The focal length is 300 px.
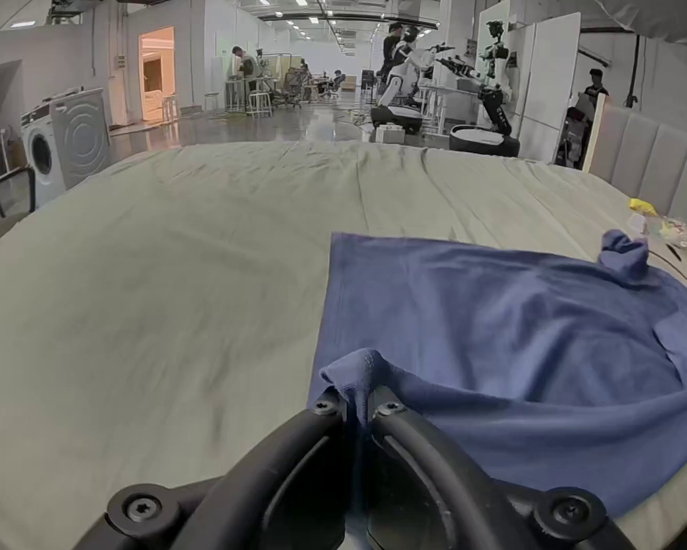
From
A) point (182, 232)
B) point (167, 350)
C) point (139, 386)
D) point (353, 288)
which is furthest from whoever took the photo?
point (182, 232)

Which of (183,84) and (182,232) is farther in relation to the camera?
(183,84)

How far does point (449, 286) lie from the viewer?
1.052 ft

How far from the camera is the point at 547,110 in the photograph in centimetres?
225.3

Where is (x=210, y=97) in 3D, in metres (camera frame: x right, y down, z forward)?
(-3.041, -3.931, 5.462)

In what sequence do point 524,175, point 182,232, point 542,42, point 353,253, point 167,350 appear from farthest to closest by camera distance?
point 542,42 > point 524,175 > point 182,232 > point 353,253 > point 167,350

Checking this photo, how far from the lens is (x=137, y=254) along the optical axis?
0.369m

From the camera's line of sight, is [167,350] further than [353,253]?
No

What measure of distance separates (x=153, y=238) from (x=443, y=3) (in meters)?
6.685

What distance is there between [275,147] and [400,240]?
65.4 centimetres

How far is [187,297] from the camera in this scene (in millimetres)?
305

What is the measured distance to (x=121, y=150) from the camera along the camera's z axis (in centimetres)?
338.5

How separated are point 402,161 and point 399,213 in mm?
353

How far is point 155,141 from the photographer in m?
3.630

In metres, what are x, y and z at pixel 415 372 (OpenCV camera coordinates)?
(0.058, 0.081, 0.232)

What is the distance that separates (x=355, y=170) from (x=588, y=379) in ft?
2.045

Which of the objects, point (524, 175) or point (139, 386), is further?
point (524, 175)

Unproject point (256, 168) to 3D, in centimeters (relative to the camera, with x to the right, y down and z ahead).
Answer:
(-21.4, -25.8, 67.8)

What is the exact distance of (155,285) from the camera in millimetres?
317

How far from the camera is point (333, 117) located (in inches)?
191.29

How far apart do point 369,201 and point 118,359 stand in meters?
0.453

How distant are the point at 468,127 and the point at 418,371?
3222 mm

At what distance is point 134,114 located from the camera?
5.190 metres
